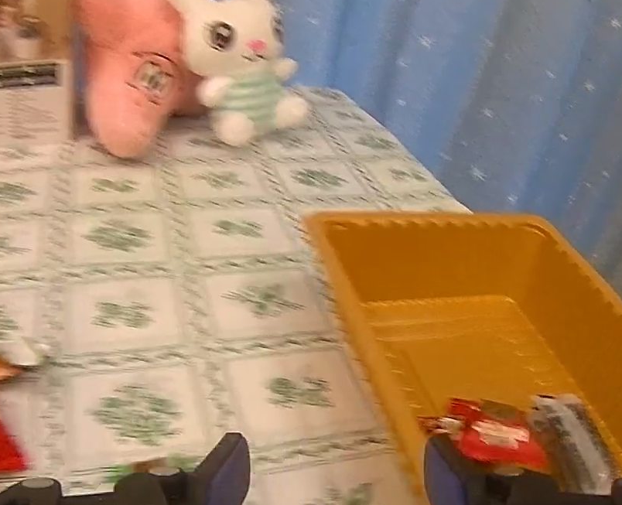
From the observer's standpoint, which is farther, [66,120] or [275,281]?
[66,120]

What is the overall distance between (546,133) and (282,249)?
656 mm

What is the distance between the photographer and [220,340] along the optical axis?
1.232 ft

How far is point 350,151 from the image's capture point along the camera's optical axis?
2.138 feet

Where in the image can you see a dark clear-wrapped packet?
[575,444]

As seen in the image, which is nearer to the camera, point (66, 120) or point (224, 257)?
point (224, 257)

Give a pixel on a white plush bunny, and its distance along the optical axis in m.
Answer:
[239,49], 0.565 m

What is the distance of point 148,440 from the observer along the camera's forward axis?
11.90 inches

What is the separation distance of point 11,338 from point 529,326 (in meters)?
0.39

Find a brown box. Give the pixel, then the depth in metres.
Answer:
[11,57], 0.505 metres

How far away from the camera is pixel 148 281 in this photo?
411 mm

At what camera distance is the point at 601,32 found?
0.85 m

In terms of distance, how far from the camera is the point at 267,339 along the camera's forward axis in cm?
38.5

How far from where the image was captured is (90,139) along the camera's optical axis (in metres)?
0.59

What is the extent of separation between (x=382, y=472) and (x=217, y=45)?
1.436 feet

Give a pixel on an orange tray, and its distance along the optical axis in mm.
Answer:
[355, 312], 323 mm

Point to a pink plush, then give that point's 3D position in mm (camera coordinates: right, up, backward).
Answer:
(131,65), at (-187, 197, -562)

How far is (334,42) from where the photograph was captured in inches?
31.96

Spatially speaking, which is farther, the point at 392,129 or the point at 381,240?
the point at 392,129

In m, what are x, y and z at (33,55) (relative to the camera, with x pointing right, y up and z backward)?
(-0.279, 0.203, -0.513)

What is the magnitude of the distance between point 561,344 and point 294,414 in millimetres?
219

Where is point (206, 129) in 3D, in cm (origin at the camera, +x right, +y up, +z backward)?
(-12.0, 14.2, -65.0)
